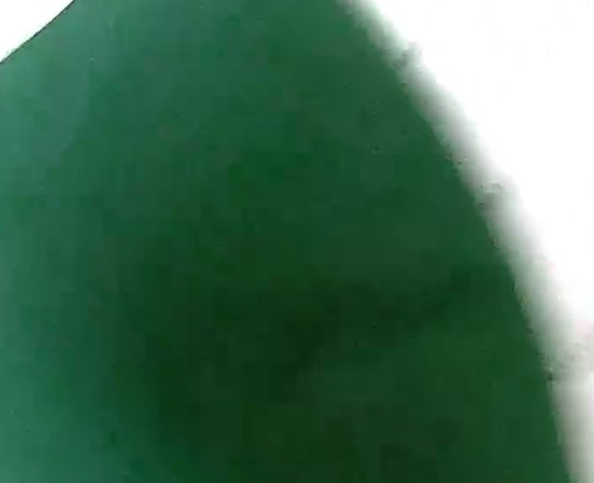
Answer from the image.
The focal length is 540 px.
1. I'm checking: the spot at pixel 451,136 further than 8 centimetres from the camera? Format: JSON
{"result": true}
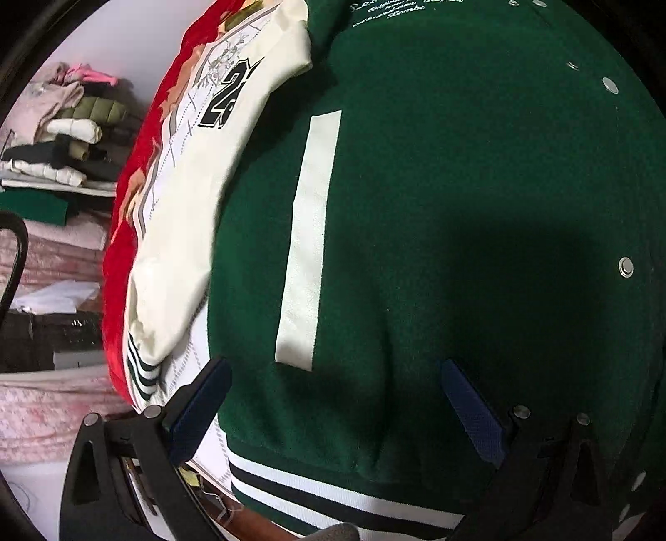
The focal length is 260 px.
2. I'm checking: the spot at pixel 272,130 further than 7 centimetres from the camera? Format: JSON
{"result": true}
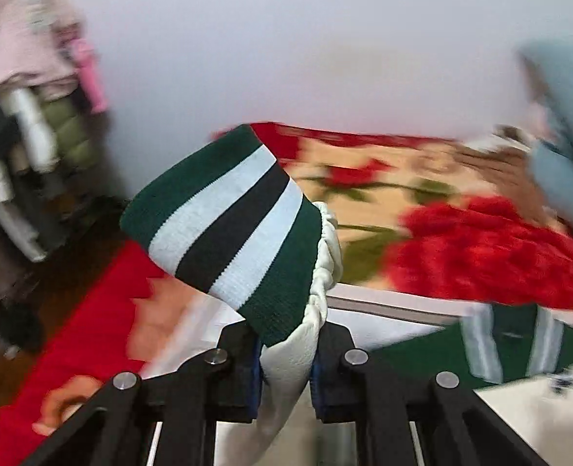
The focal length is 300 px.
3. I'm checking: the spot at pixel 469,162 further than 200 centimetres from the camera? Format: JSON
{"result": false}
